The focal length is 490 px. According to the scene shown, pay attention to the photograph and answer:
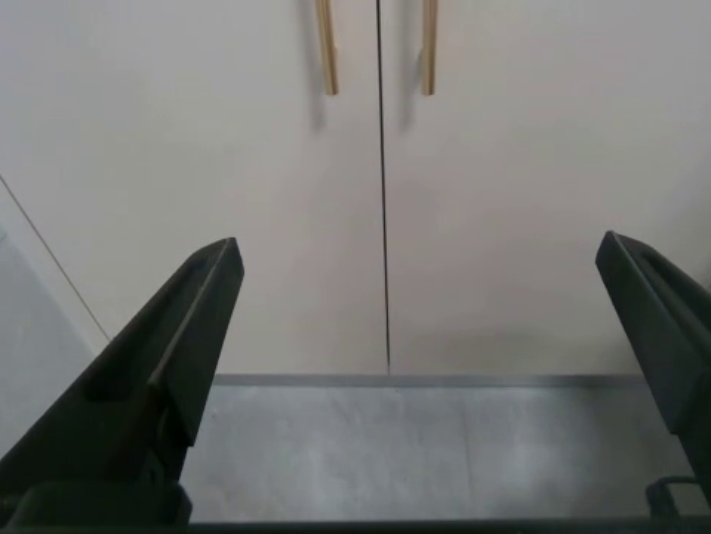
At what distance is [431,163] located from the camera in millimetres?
411

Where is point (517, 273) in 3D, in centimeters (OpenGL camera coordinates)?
(17.0, -0.7, -49.6)

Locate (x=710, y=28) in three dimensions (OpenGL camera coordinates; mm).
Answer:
(256, 172, -330)

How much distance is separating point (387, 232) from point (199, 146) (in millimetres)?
181

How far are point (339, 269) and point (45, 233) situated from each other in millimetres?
289

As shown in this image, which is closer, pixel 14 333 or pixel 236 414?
pixel 14 333

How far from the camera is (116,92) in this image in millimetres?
383

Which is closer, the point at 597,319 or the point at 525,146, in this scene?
the point at 525,146

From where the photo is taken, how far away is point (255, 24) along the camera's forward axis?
0.342 m

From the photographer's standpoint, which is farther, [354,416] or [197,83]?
[354,416]

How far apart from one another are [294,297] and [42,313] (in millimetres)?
289

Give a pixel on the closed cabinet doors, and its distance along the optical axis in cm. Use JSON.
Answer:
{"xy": [507, 193], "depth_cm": 42.9}

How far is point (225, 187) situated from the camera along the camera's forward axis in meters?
0.437

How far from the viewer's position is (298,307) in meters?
0.539

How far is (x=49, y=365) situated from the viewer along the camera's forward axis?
580 mm

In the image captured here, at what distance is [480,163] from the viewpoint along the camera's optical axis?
0.410m

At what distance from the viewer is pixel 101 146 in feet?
1.364

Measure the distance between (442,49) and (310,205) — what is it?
0.175 metres
